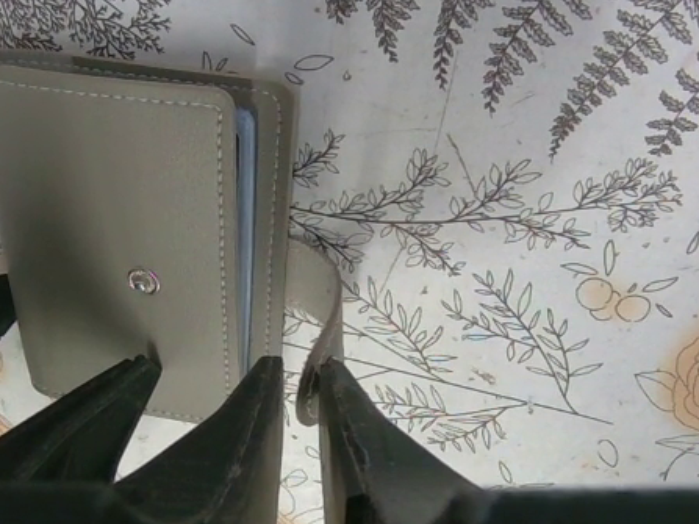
1. Is the distance from the camera to pixel (645,449) smaller than the distance from the camera to the light blue card near (246,219)? Yes or no?
No
2. Check: pixel (149,7) nearer than 14 inches to camera? Yes or no?
Yes
3. What depth would a depth sensor at the camera report for pixel (559,312) (inches)? A rough figure will do. Write numbers in words.
Seven inches
4. Judging from the image, how far is pixel (100,393) from the light blue card near (246,219) (inches)? A rough figure will do. Write numbers in words.
Two inches
5. In three-dimensional space, how far apart are pixel (645,449) and pixel (149,7) (inches)? A rough figure will do. Write numbers in words.
Seven inches
6. Q: distance between pixel (396,107) and pixel (180,0) (inches)? A rough figure will do. Write numbers in words.
Two inches
7. Checking: how far is pixel (396,107) from my camera right now (inches)? A rough figure will do. Write numbers in words.
Six inches
8. camera to pixel (100,393) distance pls
I need it in inches. A rough figure will do. Write numbers in words.
Seven inches
